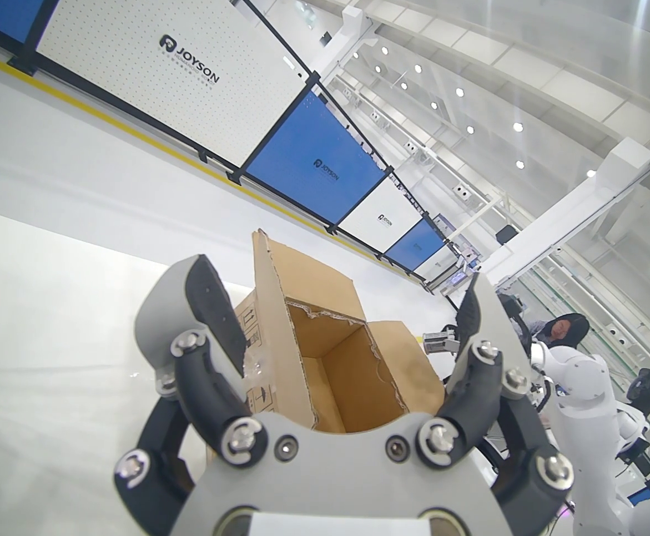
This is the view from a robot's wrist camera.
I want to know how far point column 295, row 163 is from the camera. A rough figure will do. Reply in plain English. Close to 261 cm.
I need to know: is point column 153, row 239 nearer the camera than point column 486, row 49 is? Yes
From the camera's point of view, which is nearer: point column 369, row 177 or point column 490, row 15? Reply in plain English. I'd say point column 369, row 177.
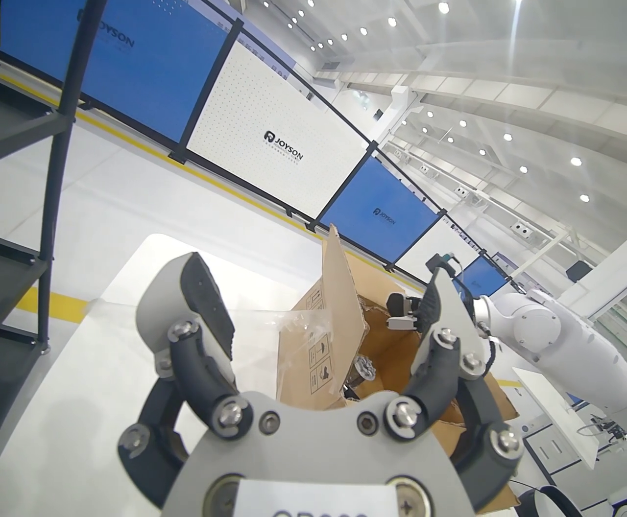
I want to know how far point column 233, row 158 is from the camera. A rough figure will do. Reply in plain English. Close to 213 cm.
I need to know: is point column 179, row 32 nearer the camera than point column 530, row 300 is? No
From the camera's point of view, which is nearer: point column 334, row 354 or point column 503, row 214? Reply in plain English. I'd say point column 334, row 354.
